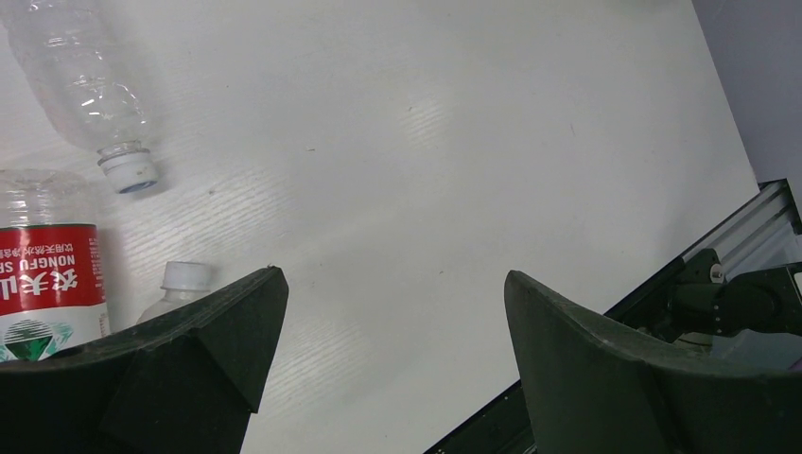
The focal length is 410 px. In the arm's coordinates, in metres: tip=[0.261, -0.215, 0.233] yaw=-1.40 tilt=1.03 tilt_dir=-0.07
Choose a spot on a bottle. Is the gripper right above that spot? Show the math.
Bottle: pixel (68, 54)
Spot straight below the gripper: (308, 272)
Gap right in the image: about -0.181 m
Gap up in the image: about 0.160 m
Image right, in the arm's axes = (cos(yaw), sin(yaw)) = (cos(-1.40), sin(-1.40)) = (0.170, -0.985)
Image up, in the arm's axes = (-sin(yaw), cos(yaw)) = (0.985, 0.170)
Move = gap right * image right + gap up * image up = -0.181 * (0.170, -0.985) + 0.160 * (0.985, 0.170) = (0.127, 0.205) m
Goal = tip + move = (0.261, -0.215) + (0.127, 0.205) = (0.388, -0.010) m
Distance to move = sqrt(0.127^2 + 0.205^2) = 0.241 m
Lined up (within 0.02 m)? 0.241 >= 0.02, so no
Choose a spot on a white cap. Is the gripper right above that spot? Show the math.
White cap: pixel (187, 276)
Spot straight below the gripper: (308, 272)
Gap right in the image: about -0.089 m
Gap up in the image: about -0.004 m
Image right, in the arm's axes = (cos(yaw), sin(yaw)) = (cos(-1.40), sin(-1.40)) = (0.170, -0.985)
Image up, in the arm's axes = (-sin(yaw), cos(yaw)) = (0.985, 0.170)
Move = gap right * image right + gap up * image up = -0.089 * (0.170, -0.985) + (-0.004) * (0.985, 0.170) = (-0.019, 0.087) m
Goal = tip + move = (0.261, -0.215) + (-0.019, 0.087) = (0.242, -0.128) m
Distance to move = sqrt((-0.019)^2 + 0.087^2) = 0.089 m
Lined up (within 0.02 m)? 0.089 >= 0.02, so no
